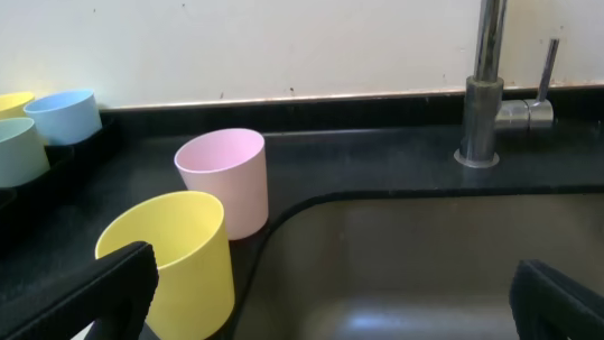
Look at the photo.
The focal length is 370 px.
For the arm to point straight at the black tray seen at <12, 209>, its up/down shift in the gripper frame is 6 inches down.
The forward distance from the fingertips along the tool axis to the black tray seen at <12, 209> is 8 inches.
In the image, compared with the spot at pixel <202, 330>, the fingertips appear higher.
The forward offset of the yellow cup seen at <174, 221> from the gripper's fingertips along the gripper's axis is 5 inches.
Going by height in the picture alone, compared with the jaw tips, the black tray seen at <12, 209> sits higher.
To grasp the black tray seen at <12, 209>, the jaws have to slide left.
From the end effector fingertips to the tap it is 13 inches.
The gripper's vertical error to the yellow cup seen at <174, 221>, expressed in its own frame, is 4 inches down.
